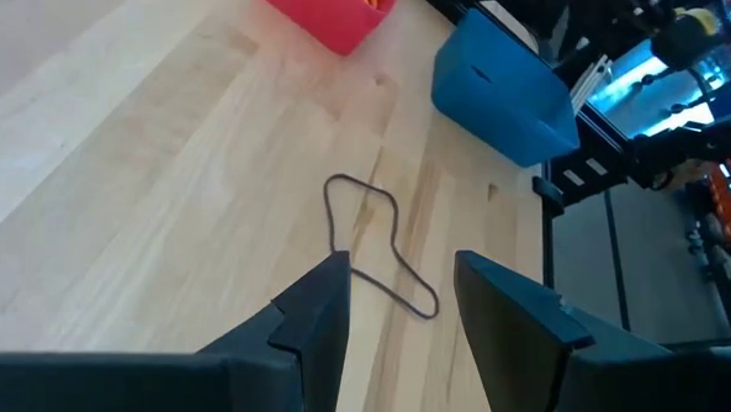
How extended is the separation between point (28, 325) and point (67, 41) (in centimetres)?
18.3

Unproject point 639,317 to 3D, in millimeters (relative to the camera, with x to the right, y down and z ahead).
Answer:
(1486, 606, 2150)

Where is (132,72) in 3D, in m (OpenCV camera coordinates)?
(-0.163, -0.094, 0.277)

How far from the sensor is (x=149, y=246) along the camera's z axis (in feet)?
0.78

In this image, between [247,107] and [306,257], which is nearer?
[306,257]

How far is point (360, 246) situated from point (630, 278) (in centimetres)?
252.5

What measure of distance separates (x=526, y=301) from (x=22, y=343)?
0.23 metres

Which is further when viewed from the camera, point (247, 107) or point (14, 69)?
point (247, 107)

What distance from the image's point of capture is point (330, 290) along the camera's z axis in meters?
0.08

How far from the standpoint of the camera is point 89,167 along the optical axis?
0.24m

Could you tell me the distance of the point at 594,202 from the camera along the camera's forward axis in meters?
2.46

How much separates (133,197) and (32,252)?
57 mm

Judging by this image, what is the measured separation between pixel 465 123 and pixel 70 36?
378mm

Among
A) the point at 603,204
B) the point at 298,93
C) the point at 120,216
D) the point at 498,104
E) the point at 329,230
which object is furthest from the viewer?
the point at 603,204

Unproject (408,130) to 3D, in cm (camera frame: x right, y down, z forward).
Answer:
(4.5, -7.9, 41.8)

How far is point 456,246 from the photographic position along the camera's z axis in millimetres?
385

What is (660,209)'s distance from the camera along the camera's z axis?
3.02 m

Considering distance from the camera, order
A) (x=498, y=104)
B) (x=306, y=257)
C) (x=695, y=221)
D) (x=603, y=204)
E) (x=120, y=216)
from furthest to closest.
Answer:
(x=695, y=221)
(x=603, y=204)
(x=498, y=104)
(x=306, y=257)
(x=120, y=216)

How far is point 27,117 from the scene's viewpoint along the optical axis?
0.753 feet

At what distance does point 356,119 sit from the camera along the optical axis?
38.2 cm

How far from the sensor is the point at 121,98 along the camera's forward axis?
10.42 inches

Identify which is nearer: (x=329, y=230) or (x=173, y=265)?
(x=173, y=265)

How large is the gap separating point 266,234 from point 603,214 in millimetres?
2658
